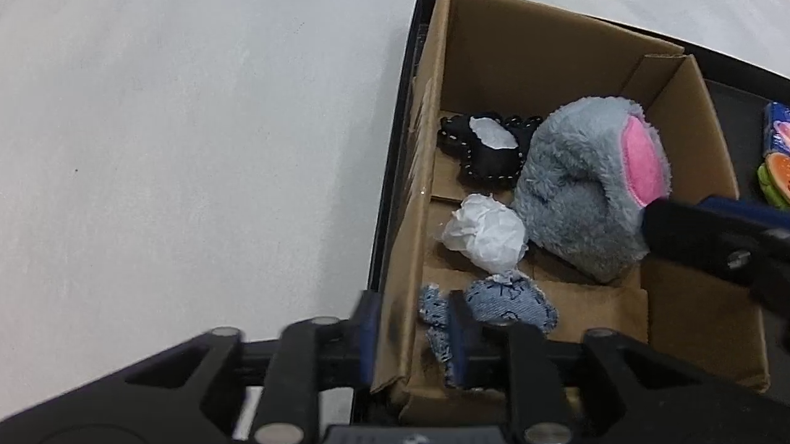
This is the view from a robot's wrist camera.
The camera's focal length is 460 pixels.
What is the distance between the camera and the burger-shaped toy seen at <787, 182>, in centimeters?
25.2 centimeters

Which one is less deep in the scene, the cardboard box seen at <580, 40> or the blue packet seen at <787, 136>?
the cardboard box

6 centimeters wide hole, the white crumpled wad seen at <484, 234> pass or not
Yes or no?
yes

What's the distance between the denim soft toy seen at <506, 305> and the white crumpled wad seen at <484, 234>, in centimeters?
3.3 centimeters

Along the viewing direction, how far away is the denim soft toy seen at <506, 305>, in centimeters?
18.9 centimeters

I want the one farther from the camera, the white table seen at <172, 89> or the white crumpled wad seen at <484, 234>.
the white table

